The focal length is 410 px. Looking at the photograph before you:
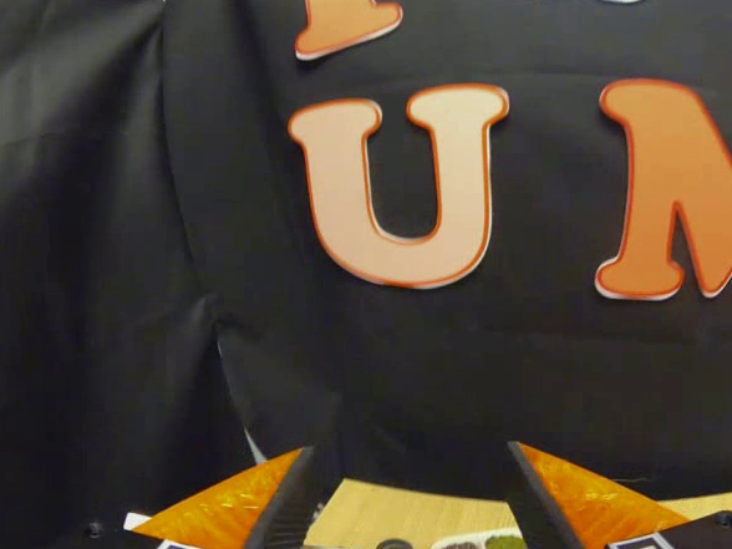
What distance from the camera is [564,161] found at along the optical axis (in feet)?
1.414

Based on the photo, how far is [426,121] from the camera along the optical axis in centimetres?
51.8

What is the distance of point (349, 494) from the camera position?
2.049 feet

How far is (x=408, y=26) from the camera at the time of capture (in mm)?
502

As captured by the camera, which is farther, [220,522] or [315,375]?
[315,375]

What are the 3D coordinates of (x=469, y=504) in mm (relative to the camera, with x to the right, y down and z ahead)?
(172, 455, 569)

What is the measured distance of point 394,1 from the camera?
1.646 ft

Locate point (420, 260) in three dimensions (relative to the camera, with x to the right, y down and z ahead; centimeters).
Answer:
(7.7, -2.2, 56.6)

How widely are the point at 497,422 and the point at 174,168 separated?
0.824 m

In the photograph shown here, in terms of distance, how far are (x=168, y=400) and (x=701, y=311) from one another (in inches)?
36.75

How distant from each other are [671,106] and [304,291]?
68.8cm

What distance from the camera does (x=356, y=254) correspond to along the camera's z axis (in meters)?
0.623

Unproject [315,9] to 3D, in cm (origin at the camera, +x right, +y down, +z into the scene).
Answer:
(-10.5, -54.7, 57.2)

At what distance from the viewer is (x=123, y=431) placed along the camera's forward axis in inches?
23.95

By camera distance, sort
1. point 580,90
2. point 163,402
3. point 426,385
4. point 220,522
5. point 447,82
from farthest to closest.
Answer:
point 163,402, point 426,385, point 447,82, point 580,90, point 220,522

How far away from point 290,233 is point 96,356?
0.446 m

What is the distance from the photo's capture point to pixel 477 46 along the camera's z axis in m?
0.456

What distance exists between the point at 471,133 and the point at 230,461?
0.968 m

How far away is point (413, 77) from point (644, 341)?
519mm

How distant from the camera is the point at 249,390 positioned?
854mm

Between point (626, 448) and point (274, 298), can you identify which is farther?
point (274, 298)

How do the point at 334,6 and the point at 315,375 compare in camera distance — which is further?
the point at 315,375

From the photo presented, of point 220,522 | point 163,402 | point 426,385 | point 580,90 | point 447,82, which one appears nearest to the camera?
point 220,522
